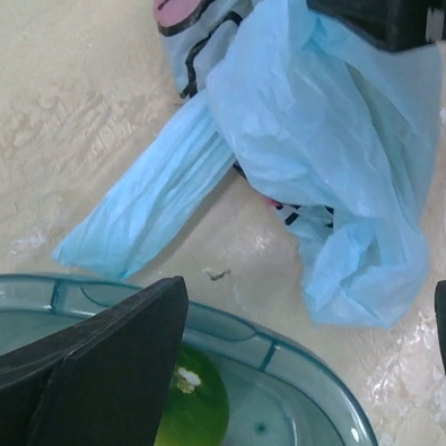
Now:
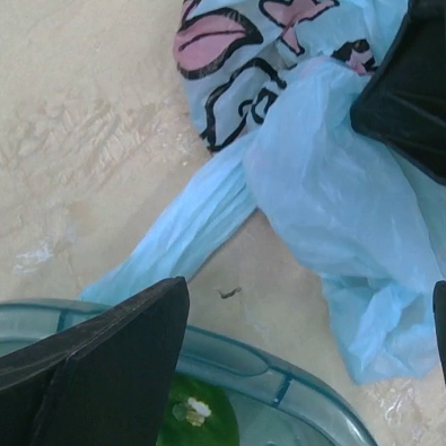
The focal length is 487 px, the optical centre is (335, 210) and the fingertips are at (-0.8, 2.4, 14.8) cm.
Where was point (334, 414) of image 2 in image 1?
[321, 378]
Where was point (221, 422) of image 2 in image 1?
[211, 391]
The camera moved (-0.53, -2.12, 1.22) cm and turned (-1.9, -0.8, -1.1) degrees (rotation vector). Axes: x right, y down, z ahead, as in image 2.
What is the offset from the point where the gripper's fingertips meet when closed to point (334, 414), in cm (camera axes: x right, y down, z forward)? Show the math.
Same point in image 1: (321, 378)
Lens distortion: small
Without the rotation = (321, 378) rotated by (1.9, 0.8, 1.1) degrees = (325, 360)
Parallax in y = 360 - 414 = -54 px
Pixels from centre = 360 - 210 = 150 px
Depth = (focal length * move down - pixels from centre * move ahead) / parallax = (487 * (-2.12) - 150 * 1.22) / (-54) = (-1032.44 - 183) / (-54) = -1215.44 / (-54) = 22.5 cm
Right of the camera = (x - centre x) * depth / focal length = (334 - 335) * 22.5 / 487 = 0.0 cm
Down from the camera = (y - centre y) * depth / focal length = (414 - 210) * 22.5 / 487 = 9.4 cm
Offset = (right, down, depth) - fingertips = (0.0, 9.4, 22.5) - (-0.8, 2.4, 14.8) = (0.8, 7.0, 7.7) cm
Is that point where the fingertips would close? no
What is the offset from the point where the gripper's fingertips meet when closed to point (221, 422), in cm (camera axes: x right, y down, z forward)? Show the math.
Same point in image 1: (211, 391)
Lens distortion: small
Without the rotation = (211, 391) rotated by (1.9, 0.8, 1.1) degrees = (216, 370)
Parallax in y = 370 - 422 = -52 px
Pixels from centre = 370 - 210 = 160 px
Depth = (focal length * move down - pixels from centre * move ahead) / parallax = (487 * (-2.12) - 160 * 1.22) / (-52) = (-1032.44 - 195.2) / (-52) = -1227.64 / (-52) = 23.6 cm
Right of the camera = (x - centre x) * depth / focal length = (221 - 335) * 23.6 / 487 = -5.5 cm
Down from the camera = (y - centre y) * depth / focal length = (422 - 210) * 23.6 / 487 = 10.3 cm
Offset = (right, down, depth) - fingertips = (-5.5, 10.3, 23.6) - (-0.8, 2.4, 14.8) = (-4.7, 7.9, 8.8) cm
Is that point where the fingertips would close? no
